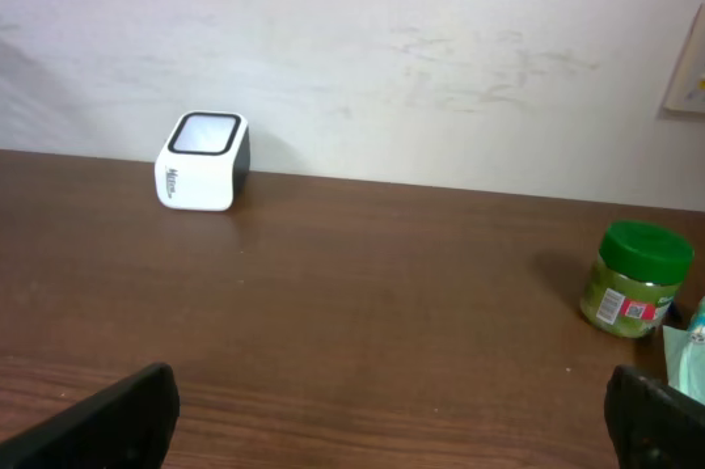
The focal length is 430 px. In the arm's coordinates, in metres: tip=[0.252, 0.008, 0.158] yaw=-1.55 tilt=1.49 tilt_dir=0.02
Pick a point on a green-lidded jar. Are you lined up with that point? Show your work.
Green-lidded jar: at (638, 275)
Spot straight below the gripper: below the picture
Gap right in the picture ≈ 0.209 m
Gap up in the picture ≈ 0.218 m
Picture right, in the arm's axes = (cos(yaw), sin(yaw)) = (cos(-1.55), sin(-1.55)) = (0.021, -1.000)
Picture up, in the arm's axes = (-sin(yaw), cos(yaw)) = (1.000, 0.021)
Move = gap right * picture right + gap up * picture up = 0.209 * (0.021, -1.000) + 0.218 * (1.000, 0.021) = (0.222, -0.204) m
New position = tip + move = (0.252, 0.008) + (0.222, -0.204) = (0.474, -0.196) m
Distance to move = sqrt(0.222^2 + (-0.204)^2) = 0.301 m
Lined up (within 0.02 m)? 0.301 >= 0.02, so no
